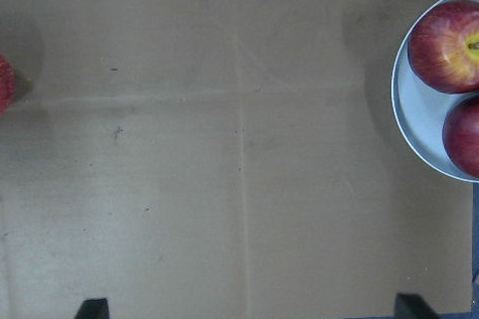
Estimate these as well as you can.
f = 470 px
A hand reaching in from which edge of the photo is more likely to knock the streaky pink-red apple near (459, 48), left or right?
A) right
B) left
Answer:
A
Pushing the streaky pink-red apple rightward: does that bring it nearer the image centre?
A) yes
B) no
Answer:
B
